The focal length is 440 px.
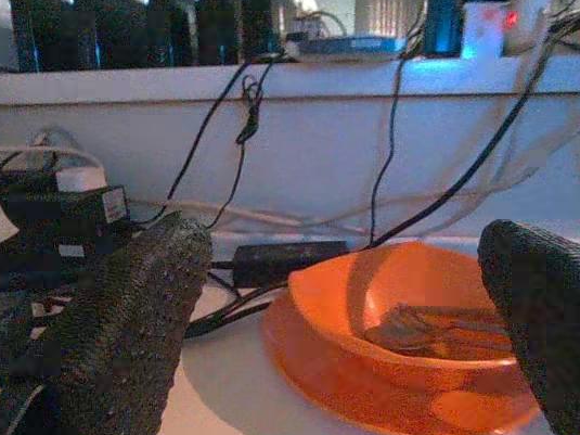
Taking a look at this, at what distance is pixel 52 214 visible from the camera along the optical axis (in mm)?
465

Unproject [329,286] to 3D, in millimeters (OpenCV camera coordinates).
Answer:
(34, 60, 382)

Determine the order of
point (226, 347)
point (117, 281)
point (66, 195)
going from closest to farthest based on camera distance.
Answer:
point (117, 281)
point (226, 347)
point (66, 195)

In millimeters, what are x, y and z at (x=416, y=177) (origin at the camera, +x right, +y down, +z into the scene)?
(141, -44, 481)

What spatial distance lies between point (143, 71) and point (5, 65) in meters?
0.263

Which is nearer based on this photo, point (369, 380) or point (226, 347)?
point (369, 380)

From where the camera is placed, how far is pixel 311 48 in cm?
42.9

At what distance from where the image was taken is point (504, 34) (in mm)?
474

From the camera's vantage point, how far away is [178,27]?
56.7 centimetres

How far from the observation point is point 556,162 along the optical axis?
455mm

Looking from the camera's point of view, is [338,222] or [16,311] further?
[338,222]

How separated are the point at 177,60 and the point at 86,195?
0.216 metres

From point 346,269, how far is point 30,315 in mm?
255

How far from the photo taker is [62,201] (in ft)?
1.527

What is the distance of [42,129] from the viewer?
573 mm

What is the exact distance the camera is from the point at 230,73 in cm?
48.6

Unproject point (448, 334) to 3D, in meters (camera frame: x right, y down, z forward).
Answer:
(0.127, 0.094, 0.350)

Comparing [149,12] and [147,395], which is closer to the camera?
[147,395]

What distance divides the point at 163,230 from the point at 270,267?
0.406 metres

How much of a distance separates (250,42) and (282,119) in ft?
0.370

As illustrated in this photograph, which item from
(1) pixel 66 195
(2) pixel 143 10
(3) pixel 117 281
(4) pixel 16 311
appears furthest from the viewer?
(2) pixel 143 10

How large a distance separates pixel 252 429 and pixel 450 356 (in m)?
0.155

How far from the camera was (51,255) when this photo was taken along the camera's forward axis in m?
0.467
